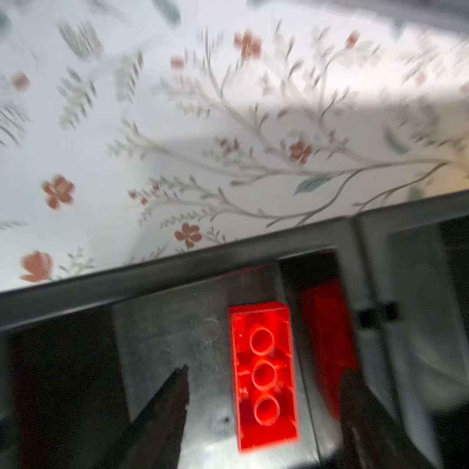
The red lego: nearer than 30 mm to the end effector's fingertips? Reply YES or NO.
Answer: NO
